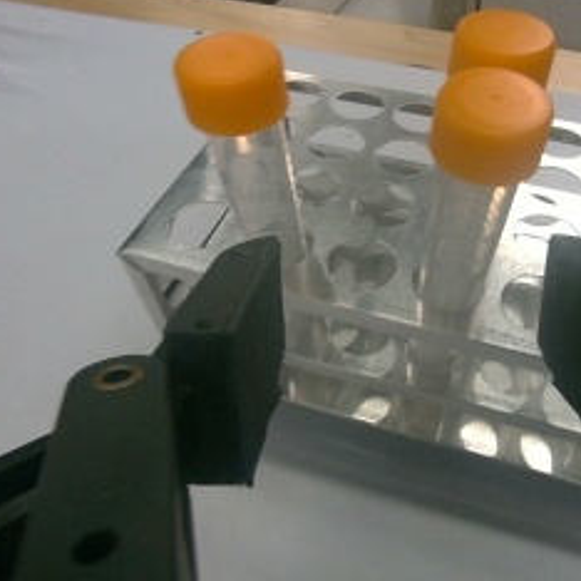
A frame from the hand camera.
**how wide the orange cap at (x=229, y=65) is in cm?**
About 1.9 cm

